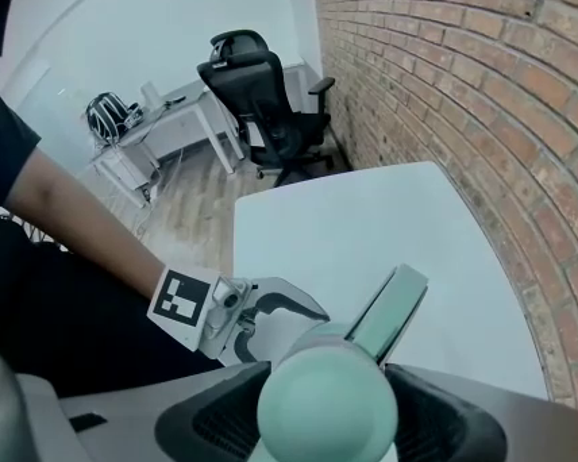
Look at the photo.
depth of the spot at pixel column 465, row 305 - 29 cm
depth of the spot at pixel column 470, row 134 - 35 cm
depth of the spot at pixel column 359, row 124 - 113 cm
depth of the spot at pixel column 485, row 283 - 30 cm
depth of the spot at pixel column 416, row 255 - 38 cm
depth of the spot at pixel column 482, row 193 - 35 cm
